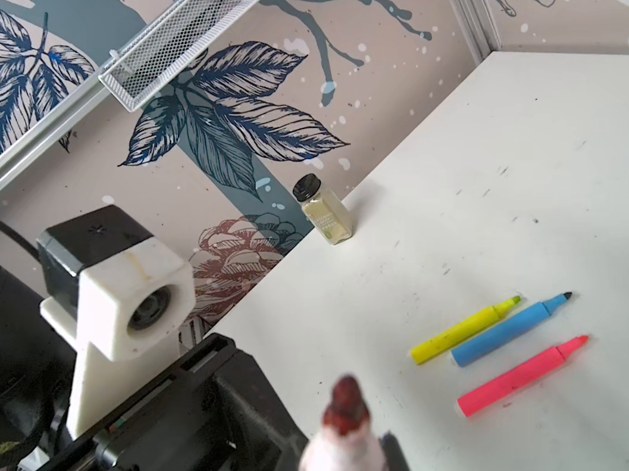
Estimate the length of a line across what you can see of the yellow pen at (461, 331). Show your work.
Physical span ≈ 11.8 cm
Edge pixels: (413, 358), (521, 299)
Span in the image = √((521 − 413)² + (358 − 299)²) = 123 px
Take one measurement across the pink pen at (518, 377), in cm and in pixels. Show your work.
Physical span ≈ 11.9 cm
Edge pixels: (460, 410), (588, 339)
Span in the image = √((588 − 460)² + (410 − 339)²) = 146 px
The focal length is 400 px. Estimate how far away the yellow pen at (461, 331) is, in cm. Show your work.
Distance from the camera = focal length × physical span ÷ span in the image = 400 × 11.8 ÷ 123 = 38.4 cm
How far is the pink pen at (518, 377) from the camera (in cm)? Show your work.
Distance from the camera = focal length × physical span ÷ span in the image = 400 × 11.9 ÷ 146 = 32.6 cm
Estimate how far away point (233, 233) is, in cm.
71.9
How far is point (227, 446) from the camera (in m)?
0.206
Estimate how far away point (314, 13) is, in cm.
65.1
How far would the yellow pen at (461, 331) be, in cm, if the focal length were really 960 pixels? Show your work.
Distance from the camera = focal length × physical span ÷ span in the image = 960 × 11.8 ÷ 123 = 92.1 cm
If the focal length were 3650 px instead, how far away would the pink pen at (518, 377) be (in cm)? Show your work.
Distance from the camera = focal length × physical span ÷ span in the image = 3650 × 11.9 ÷ 146 = 297.5 cm
